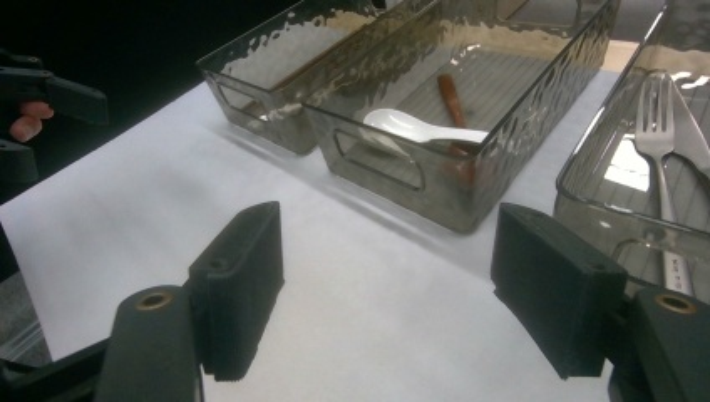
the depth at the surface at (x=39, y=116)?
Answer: 26.8 cm.
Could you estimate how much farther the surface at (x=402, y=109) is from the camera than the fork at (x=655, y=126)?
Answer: 9.3 cm.
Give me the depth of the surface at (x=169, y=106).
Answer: 51.7 cm.
